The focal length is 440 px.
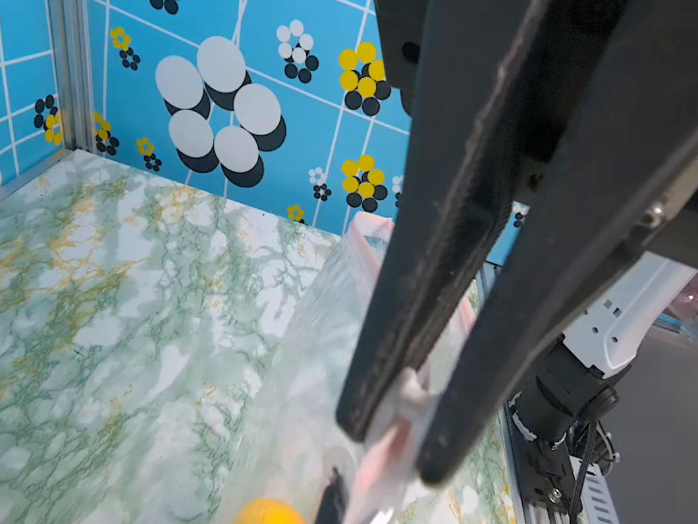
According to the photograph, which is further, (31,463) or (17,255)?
(17,255)

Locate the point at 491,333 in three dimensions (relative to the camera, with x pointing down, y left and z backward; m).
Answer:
(0.010, -0.021, -0.065)

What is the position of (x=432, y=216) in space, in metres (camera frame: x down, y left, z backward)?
(-0.007, -0.013, -0.071)

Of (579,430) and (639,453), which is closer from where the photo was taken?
(579,430)

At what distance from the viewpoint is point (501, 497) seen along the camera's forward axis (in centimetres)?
49.1

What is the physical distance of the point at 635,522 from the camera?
0.515m

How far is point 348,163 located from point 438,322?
68.5 centimetres

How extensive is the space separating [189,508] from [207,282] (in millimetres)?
279

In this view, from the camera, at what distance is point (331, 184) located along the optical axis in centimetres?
77.9

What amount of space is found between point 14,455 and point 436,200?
18.31 inches

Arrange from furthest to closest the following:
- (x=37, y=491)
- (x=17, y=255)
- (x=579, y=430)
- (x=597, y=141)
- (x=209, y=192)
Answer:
1. (x=209, y=192)
2. (x=17, y=255)
3. (x=579, y=430)
4. (x=37, y=491)
5. (x=597, y=141)

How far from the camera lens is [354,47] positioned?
650 millimetres

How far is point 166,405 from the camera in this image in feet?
1.487

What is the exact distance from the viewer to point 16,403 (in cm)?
41.2

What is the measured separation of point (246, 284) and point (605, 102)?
1.915 feet

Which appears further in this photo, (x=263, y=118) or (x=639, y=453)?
(x=263, y=118)

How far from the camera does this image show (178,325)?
0.532 metres

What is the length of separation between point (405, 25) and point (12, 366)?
50.7cm

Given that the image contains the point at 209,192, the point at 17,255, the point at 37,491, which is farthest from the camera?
the point at 209,192

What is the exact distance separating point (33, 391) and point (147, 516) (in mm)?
166

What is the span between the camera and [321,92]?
692 millimetres

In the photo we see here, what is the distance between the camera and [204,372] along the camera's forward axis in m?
0.493

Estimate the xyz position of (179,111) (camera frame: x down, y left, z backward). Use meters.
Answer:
(-0.239, 0.286, -0.739)
